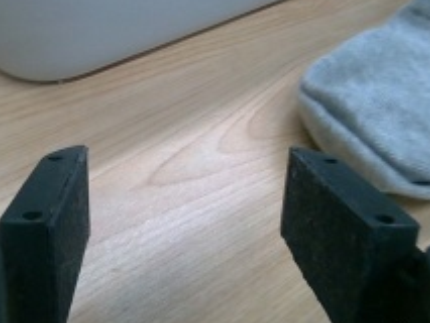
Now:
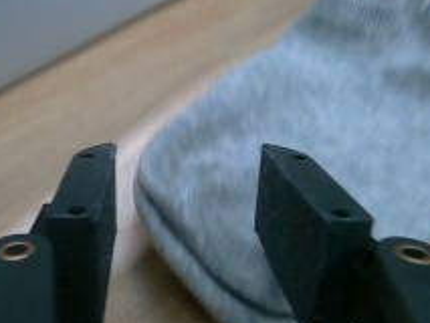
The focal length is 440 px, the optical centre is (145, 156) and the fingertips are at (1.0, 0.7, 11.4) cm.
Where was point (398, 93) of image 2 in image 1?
out of view
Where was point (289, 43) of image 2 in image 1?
[393, 26]
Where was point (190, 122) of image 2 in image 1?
[331, 63]
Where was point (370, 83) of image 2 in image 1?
out of view
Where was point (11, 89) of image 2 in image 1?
[180, 42]
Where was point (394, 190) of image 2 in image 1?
out of view
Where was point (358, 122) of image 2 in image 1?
out of view
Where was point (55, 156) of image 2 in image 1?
[220, 87]
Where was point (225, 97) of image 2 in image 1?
[353, 52]
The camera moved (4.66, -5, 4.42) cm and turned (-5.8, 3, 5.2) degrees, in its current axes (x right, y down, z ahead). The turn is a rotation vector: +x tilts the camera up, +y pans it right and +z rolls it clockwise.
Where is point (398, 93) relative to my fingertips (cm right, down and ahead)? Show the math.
Match in image 1: out of view, so can't triangulate
Depth ≈ 14.8 cm
Right of the camera = (x − centre x) × depth / focal length = (398 − 145) × 14.8 / 440 = 8.5 cm
Down from the camera = (y − centre y) × depth / focal length = (93 − 156) × 14.8 / 440 = -2.1 cm
Offset = (right, down, depth) − fingertips = (8.5, -2.1, 14.8) − (1.0, 0.7, 11.4) = (7.5, -2.8, 3.4) cm
If I closed now, would that point be between the fingertips? no
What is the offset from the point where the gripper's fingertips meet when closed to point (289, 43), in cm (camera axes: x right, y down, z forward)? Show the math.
Match in image 1: (393, 26)
Lens distortion: small
Without the rotation = (393, 26) rotated by (5.8, -3, -5.2) degrees = (357, -41)
Disparity in y = -41 − 43 = -84 px
Pixels from centre = -41 − 156 = -197 px
Depth = (focal length × move down − pixels from centre × move ahead) / disparity = (440 × (-5) − (-197) × 4.42) / (-84) = (-2200 − (-870.74)) / (-84) = -1329.26 / (-84) = 15.8 cm
Right of the camera = (x − centre x) × depth / focal length = (289 − 145) × 15.8 / 440 = 5.2 cm
Down from the camera = (y − centre y) × depth / focal length = (43 − 156) × 15.8 / 440 = -4.1 cm
Offset = (right, down, depth) − fingertips = (5.2, -4.1, 15.8) − (1.0, 0.7, 11.4) = (4.2, -4.8, 4.4) cm
If I closed now, would that point be between the fingertips? no
